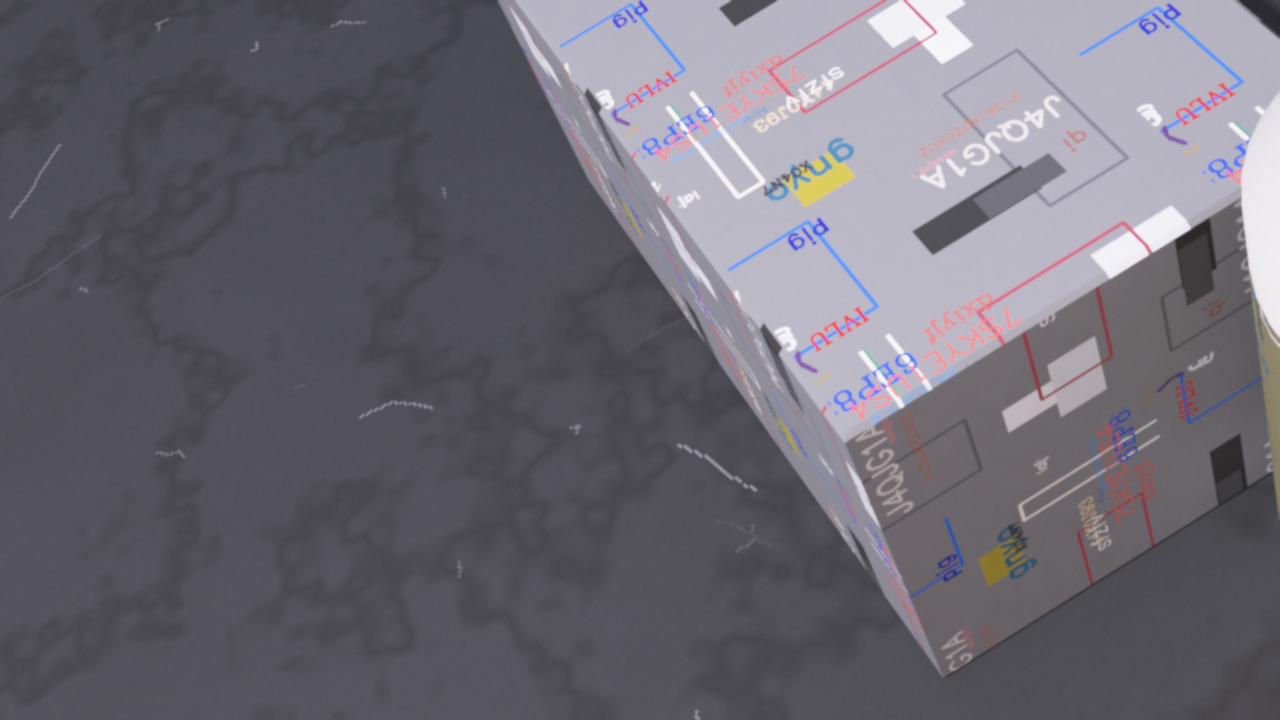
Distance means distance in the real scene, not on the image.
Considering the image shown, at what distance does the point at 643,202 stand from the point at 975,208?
0.064 metres

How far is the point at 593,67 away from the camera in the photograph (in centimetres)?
30.2

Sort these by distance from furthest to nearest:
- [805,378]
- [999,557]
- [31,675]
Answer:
1. [31,675]
2. [999,557]
3. [805,378]

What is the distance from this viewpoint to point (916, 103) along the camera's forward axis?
0.911 ft

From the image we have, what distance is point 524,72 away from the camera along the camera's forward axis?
1.331ft

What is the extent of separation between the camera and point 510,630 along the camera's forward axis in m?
0.329

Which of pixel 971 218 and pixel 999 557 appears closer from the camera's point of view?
pixel 971 218

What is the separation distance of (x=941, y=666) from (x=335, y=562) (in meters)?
0.110

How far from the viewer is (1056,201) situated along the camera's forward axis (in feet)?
0.854

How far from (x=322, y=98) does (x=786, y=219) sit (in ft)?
0.573

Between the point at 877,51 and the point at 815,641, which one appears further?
the point at 815,641

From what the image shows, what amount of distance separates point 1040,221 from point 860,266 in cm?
2.4

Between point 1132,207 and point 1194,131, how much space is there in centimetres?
1.4

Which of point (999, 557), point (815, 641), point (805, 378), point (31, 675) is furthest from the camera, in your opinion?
point (31, 675)

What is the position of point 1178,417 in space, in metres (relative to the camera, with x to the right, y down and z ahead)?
(0.075, 0.008, 0.280)

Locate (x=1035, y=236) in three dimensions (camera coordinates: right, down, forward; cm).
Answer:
(5.1, -1.6, 25.8)

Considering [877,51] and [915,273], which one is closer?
[915,273]

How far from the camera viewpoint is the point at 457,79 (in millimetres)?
411

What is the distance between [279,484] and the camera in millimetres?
362

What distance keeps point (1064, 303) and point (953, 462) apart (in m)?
0.026

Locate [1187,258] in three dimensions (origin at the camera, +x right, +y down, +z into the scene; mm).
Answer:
(70, -13, 256)

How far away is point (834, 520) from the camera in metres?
0.316

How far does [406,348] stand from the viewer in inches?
14.65
